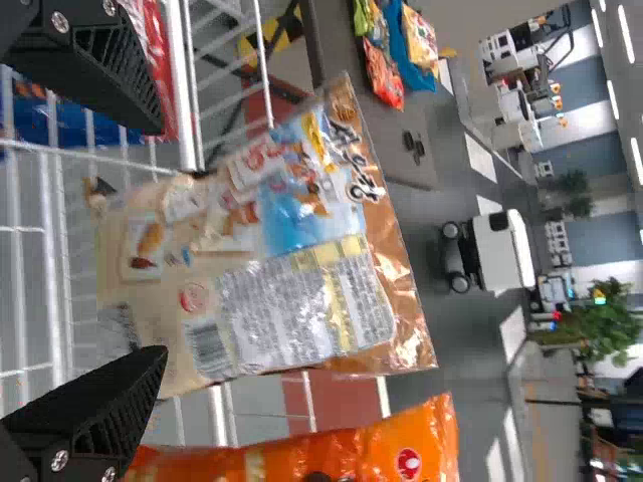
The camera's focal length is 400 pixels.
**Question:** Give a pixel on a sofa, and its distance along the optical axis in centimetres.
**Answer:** not visible

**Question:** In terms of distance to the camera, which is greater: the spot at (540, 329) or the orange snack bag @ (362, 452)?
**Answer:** the spot at (540, 329)

